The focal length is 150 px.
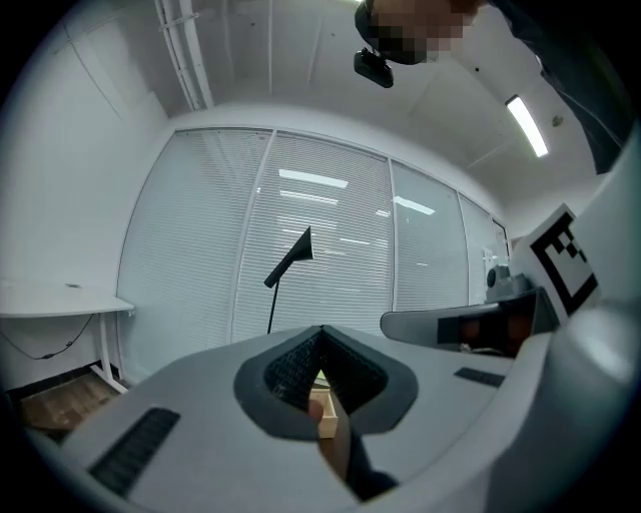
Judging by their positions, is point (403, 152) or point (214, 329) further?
point (403, 152)

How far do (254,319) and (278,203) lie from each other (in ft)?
2.477

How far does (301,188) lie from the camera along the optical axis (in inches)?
40.25

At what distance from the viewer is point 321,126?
114.7cm

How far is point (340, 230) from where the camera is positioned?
3.353ft

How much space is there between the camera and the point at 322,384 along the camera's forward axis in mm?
477

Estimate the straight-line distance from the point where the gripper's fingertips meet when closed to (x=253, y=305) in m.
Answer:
0.877

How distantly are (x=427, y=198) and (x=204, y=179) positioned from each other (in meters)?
1.942

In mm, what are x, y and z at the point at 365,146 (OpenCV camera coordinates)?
(414, -985, 1181)

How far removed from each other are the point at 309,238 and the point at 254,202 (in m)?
0.598

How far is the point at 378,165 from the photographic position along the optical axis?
120.3cm

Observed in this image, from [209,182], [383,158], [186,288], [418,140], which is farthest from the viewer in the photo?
[418,140]

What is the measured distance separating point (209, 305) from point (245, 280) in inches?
11.19

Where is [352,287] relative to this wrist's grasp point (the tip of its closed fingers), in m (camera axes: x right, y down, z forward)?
(0.206, 0.162, 0.865)

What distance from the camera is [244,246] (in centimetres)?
88.7

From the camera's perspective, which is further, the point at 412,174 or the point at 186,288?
the point at 412,174

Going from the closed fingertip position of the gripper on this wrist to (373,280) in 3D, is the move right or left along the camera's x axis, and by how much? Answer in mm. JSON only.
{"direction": "right", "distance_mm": 363}

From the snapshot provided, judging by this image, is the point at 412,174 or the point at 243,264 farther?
the point at 412,174

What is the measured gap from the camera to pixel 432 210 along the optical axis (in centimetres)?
125.4

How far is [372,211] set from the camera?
3.608ft

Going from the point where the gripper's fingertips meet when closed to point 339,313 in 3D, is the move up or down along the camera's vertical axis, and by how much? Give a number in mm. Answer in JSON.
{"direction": "down", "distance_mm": 324}

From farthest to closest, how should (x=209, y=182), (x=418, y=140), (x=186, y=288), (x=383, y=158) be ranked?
(x=418, y=140) → (x=383, y=158) → (x=209, y=182) → (x=186, y=288)

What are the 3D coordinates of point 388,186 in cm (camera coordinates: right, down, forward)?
(59.0, -58.5, 117.9)

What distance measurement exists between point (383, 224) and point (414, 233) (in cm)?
31.7

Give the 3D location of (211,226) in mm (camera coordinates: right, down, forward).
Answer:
(-701, -180, 856)

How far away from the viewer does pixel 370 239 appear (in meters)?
1.056

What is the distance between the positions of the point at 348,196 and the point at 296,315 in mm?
899
